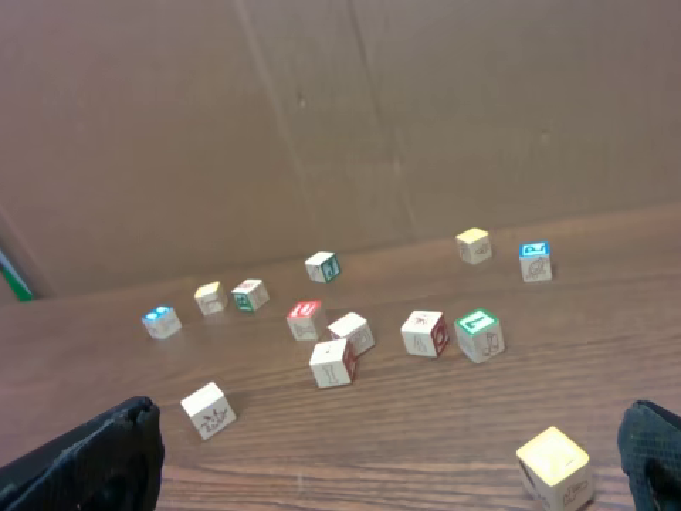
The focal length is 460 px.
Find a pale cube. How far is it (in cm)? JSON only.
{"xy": [205, 405], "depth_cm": 38.9}
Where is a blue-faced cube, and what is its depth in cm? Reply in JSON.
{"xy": [534, 250], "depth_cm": 47.8}
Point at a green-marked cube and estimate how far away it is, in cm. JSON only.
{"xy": [480, 334], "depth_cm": 38.1}
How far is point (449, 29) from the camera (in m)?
0.529
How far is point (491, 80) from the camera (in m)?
0.545
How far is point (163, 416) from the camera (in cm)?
44.1
